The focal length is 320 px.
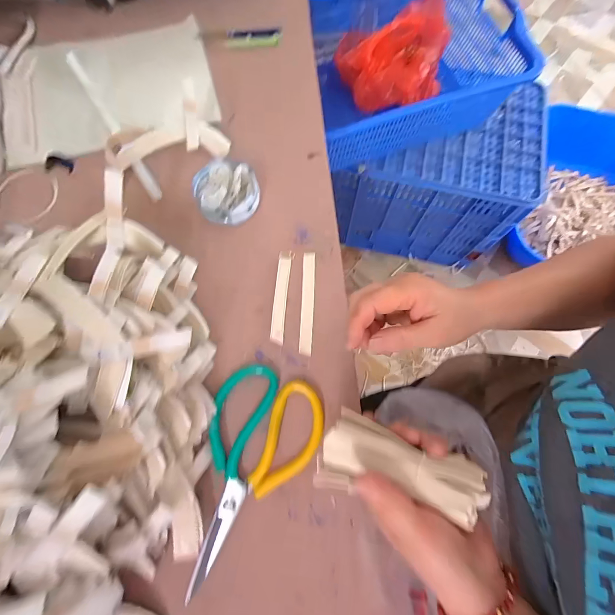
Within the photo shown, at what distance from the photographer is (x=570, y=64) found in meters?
1.319

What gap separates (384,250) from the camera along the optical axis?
3.614ft

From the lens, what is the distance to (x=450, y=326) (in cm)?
26.7

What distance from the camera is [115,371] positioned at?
0.233 meters

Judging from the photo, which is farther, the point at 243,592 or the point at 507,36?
the point at 507,36

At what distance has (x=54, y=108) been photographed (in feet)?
1.281

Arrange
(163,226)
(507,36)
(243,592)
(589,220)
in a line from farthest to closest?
(589,220) → (507,36) → (163,226) → (243,592)

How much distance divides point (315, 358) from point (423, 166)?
67.3 cm

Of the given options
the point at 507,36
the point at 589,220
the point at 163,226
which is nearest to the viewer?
the point at 163,226

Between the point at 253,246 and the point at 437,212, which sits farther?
the point at 437,212

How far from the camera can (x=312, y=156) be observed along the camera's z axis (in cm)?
39.2

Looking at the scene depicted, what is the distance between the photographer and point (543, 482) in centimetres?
21.5

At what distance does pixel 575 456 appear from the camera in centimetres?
20.4

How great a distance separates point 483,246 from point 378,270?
1.070 ft

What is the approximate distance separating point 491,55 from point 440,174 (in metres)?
0.275

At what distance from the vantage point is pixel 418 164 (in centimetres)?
78.6

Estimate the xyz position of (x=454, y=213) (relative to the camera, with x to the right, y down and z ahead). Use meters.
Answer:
(0.398, -0.253, 0.854)

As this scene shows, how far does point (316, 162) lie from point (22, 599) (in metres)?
0.438

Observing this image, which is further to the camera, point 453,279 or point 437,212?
point 453,279

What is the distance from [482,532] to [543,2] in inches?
87.28

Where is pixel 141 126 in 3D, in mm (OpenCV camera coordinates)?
(-205, -224, 392)

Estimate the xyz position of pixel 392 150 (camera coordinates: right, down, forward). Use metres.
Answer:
(0.206, -0.380, 0.767)

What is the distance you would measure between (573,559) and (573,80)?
72.35 inches
